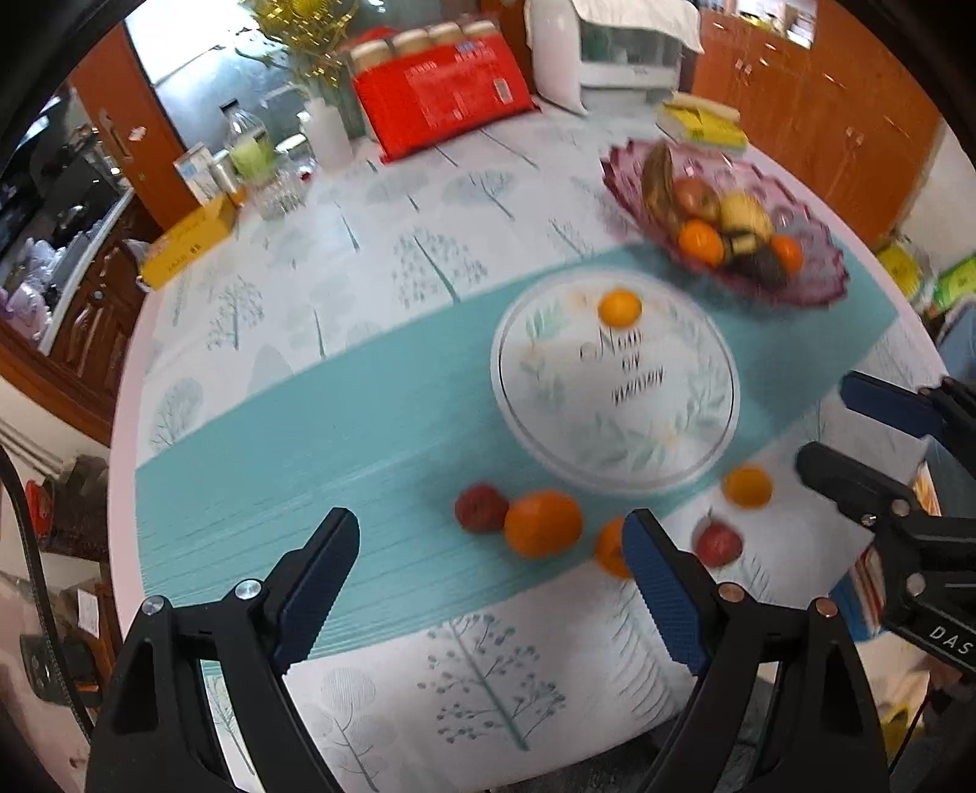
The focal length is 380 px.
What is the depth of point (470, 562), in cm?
22.6
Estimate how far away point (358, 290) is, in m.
0.338
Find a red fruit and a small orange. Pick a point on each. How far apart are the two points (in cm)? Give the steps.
Red fruit: pixel (480, 508), depth ≈ 21.6 cm
Small orange: pixel (748, 487), depth ≈ 20.1 cm
Difference in the image plane ≈ 17.6 cm
Depth difference = 21.6 - 20.1 = 1.5 cm
Total distance = √(difference in the image plane² + depth difference²) = √(17.6² + 1.5²) = 17.7 cm
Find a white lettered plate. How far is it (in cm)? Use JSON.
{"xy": [610, 440], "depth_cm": 25.1}
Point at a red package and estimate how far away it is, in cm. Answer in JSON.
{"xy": [440, 104], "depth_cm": 40.7}
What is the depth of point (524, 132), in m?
0.466
